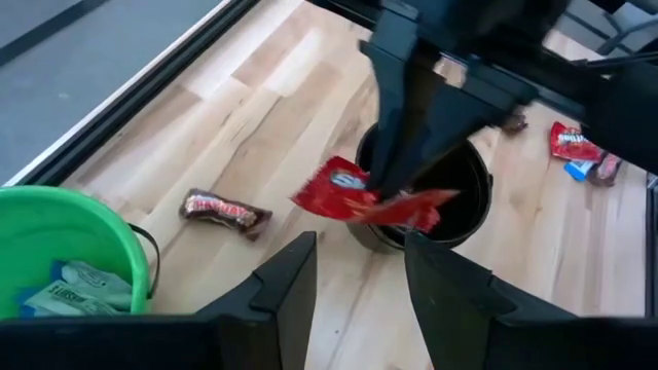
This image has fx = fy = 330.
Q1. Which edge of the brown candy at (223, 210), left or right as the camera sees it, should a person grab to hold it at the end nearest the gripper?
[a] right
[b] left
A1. a

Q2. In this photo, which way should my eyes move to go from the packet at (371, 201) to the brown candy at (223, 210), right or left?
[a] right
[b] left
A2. b

